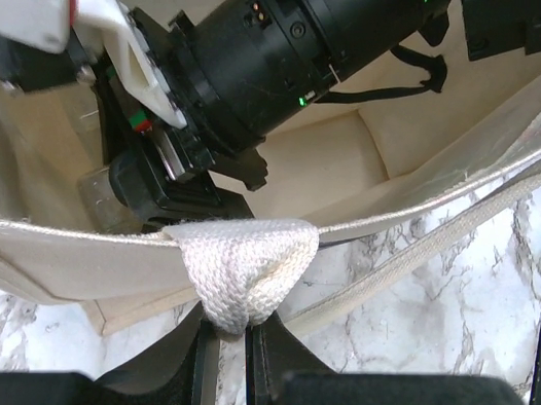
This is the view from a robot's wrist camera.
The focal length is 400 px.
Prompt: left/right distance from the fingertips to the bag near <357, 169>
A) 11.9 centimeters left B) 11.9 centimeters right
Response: B)

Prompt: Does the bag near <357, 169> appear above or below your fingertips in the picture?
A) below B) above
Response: B)

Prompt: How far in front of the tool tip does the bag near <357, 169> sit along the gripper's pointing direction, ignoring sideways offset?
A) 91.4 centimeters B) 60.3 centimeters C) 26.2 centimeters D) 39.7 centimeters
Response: C)

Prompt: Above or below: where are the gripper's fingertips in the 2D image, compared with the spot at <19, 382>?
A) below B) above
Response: B)

